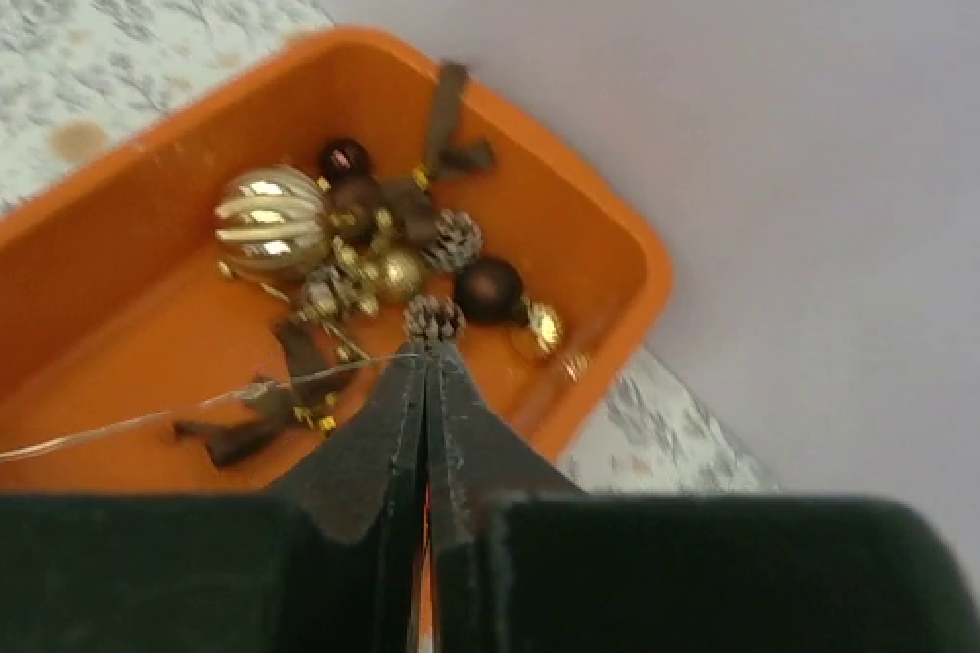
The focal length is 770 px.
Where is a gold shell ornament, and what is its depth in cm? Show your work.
Location: (270, 214)
Endpoints: (218, 222), (327, 222)
Apparent size = 327 - 218 = 109 px
Real size ≈ 6.5 cm
Distance = focal length × real size / apparent size = 770 × 6.5 / 109 = 45.9 cm
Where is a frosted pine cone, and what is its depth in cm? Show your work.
Location: (456, 247)
Endpoints: (442, 270), (468, 214)
Apparent size = √((468 - 442)² + (270 - 214)²) = 62 px
Real size ≈ 4.2 cm
Distance = focal length × real size / apparent size = 770 × 4.2 / 62 = 52.2 cm
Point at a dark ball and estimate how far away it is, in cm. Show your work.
Location: (488, 286)
Endpoints: (454, 290), (523, 290)
Apparent size = 523 - 454 = 69 px
Real size ≈ 4.5 cm
Distance = focal length × real size / apparent size = 770 × 4.5 / 69 = 50.2 cm
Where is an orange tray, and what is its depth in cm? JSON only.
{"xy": [87, 311], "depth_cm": 44.5}
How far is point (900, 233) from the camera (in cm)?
37.3
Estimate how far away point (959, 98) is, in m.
0.325
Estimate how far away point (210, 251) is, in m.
0.507
